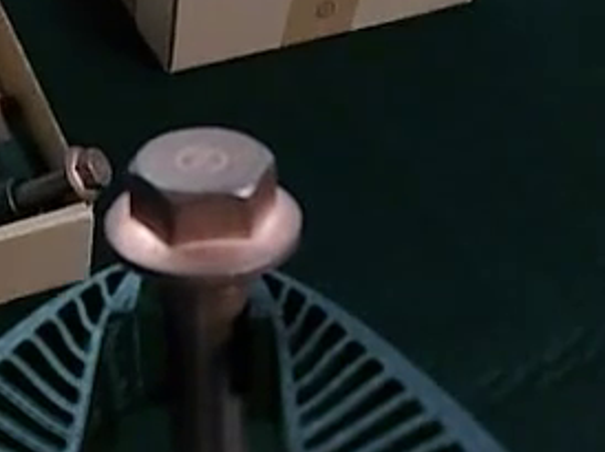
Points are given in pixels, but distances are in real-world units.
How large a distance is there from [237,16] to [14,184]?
138mm

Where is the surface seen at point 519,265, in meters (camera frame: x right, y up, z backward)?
(0.088, -0.016, -0.410)

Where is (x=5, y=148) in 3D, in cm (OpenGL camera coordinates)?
(-12.0, 3.1, -39.8)

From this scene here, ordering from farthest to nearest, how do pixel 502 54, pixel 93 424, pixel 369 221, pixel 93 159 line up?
pixel 502 54, pixel 369 221, pixel 93 159, pixel 93 424

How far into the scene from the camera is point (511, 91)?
0.48 m

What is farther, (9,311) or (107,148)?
(107,148)

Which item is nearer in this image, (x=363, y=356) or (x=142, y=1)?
(x=363, y=356)

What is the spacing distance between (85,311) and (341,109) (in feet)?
1.15

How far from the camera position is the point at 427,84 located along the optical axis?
475 millimetres

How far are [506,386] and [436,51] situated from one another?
18.7cm

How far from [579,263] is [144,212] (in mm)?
327

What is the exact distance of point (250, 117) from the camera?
0.45 metres

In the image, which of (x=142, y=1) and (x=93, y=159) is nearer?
(x=93, y=159)

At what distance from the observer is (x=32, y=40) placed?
46.1 centimetres

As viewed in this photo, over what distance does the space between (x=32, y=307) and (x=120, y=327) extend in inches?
10.35

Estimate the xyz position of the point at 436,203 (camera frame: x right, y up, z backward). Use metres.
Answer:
(0.057, 0.010, -0.426)

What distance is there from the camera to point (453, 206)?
0.43m

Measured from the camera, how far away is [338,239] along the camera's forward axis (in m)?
0.41

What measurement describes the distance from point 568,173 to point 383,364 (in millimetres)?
360

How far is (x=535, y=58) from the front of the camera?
0.50 m

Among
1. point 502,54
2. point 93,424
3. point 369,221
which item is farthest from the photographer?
point 502,54

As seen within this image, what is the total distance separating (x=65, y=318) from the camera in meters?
0.12

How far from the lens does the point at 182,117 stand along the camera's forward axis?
441mm
